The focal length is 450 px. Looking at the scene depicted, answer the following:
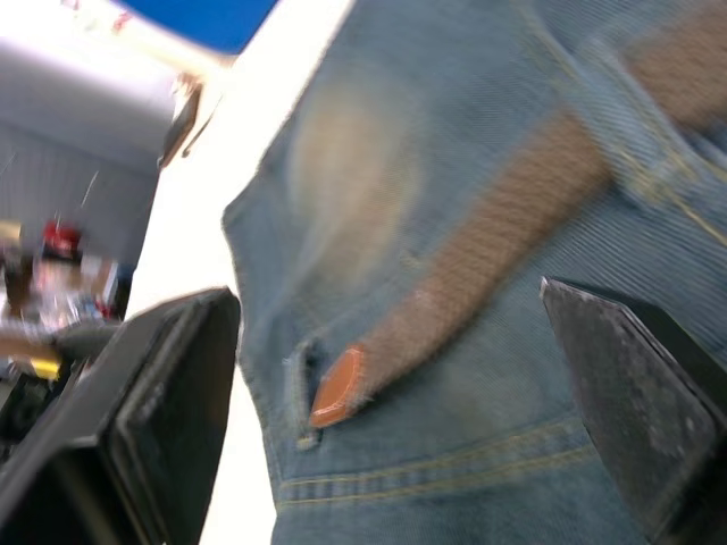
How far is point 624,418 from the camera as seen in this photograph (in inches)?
2.91

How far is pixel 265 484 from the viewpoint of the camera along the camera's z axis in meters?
0.29

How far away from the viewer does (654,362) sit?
0.07 metres

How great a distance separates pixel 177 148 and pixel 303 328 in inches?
25.75

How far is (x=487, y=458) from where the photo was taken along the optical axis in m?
0.15

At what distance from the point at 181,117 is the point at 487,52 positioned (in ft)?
2.34

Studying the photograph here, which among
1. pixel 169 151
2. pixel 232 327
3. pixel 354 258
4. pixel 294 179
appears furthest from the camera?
pixel 169 151

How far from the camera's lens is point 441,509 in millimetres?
161

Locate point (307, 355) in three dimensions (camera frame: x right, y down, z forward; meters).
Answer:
(-0.030, 0.050, 0.259)

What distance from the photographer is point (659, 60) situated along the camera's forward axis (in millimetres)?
134

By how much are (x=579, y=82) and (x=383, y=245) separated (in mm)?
118

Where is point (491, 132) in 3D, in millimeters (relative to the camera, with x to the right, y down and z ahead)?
(57, -59, 192)

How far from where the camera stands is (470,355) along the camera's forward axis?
16.5 cm

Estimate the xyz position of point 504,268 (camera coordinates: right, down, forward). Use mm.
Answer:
(54, 0, 163)

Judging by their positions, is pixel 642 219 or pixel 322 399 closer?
pixel 642 219

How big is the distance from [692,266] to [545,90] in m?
0.09

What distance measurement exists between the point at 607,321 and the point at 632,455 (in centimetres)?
2.2

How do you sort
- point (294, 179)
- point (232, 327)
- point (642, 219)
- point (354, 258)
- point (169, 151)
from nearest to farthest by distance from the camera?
point (232, 327), point (642, 219), point (354, 258), point (294, 179), point (169, 151)

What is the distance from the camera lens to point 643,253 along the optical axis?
12.5 cm

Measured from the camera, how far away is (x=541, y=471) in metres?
0.13

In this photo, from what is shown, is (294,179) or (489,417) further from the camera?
(294,179)

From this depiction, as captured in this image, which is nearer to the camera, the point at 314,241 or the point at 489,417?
the point at 489,417

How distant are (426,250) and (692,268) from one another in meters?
0.11
